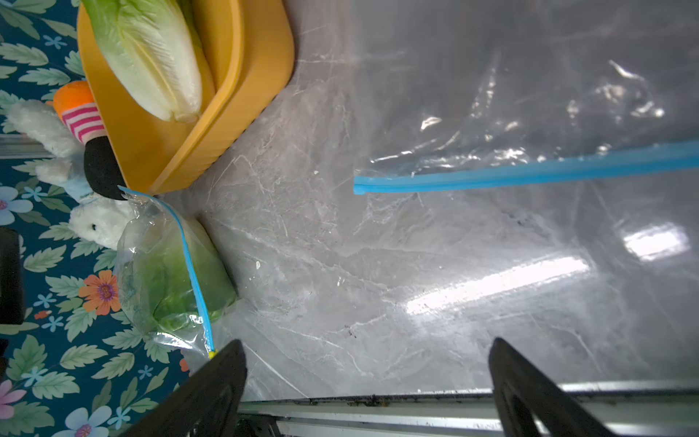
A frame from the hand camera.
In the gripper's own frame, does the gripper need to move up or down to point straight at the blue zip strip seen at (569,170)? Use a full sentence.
In gripper coordinates, the vertical direction toward the blue zip strip seen at (569,170) is up.

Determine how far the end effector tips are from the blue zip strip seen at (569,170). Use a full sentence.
The blue zip strip seen at (569,170) sits 6.0 inches from the gripper's fingertips.

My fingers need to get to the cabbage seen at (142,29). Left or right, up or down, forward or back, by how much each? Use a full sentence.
The TCP reaches the cabbage seen at (142,29) after a tool-frame translation of 8.1 inches left, 5.1 inches up and 8.2 inches forward.

